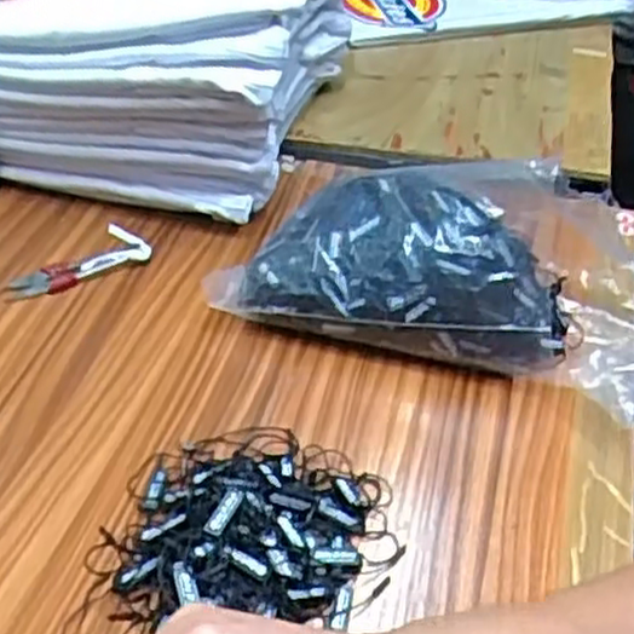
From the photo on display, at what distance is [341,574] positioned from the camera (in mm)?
470

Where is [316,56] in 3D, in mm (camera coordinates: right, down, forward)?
(-1, -239, 820)

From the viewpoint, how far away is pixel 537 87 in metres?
0.885

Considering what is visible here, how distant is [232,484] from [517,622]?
0.719 ft

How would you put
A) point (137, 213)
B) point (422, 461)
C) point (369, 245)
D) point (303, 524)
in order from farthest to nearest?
point (137, 213) → point (369, 245) → point (422, 461) → point (303, 524)

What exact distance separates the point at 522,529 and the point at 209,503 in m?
0.171

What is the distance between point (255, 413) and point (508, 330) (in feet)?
0.542

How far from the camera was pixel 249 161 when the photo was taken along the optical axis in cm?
67.3

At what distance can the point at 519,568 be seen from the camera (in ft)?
1.575

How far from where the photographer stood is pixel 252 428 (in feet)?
1.800

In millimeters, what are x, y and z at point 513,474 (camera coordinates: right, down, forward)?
(115, 92, 529)

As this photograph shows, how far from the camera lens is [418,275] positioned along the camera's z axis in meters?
0.570

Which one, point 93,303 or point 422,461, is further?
point 93,303

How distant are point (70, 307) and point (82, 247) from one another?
0.062 metres

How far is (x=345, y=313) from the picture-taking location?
1.911 ft

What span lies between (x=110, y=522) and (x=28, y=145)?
347 millimetres

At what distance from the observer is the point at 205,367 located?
1.978 feet

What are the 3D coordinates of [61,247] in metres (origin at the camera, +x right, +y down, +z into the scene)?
(-0.192, -0.052, 0.680)

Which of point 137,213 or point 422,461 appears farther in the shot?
point 137,213

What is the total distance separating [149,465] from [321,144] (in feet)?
1.248

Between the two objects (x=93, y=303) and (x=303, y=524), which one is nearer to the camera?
(x=303, y=524)

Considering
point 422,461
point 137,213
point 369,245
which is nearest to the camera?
point 422,461

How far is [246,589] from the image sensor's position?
44.5cm
